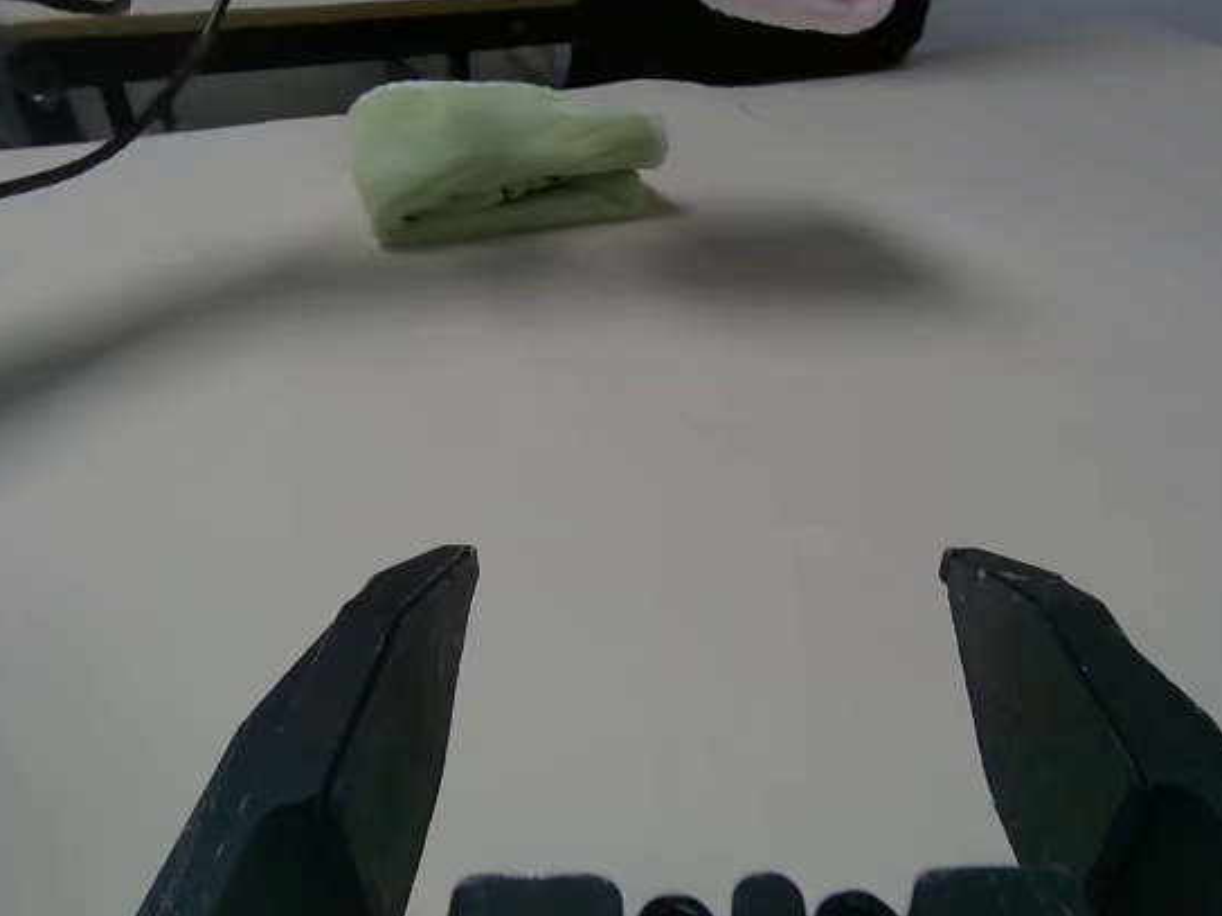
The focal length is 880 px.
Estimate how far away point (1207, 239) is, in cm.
52.9
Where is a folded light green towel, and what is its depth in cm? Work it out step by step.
Position in the image: (507, 163)
Opposite edges: (353, 172), (665, 133)
Span in the image = sqrt((665 - 353)**2 + (172 - 133)**2) = 314 px
Physical span ~ 18.4 cm
Depth = focal length * physical span / span in the image = 880 * 18.4 / 314 = 51.6 cm
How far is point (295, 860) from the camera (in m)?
0.08
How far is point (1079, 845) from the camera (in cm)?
8.3
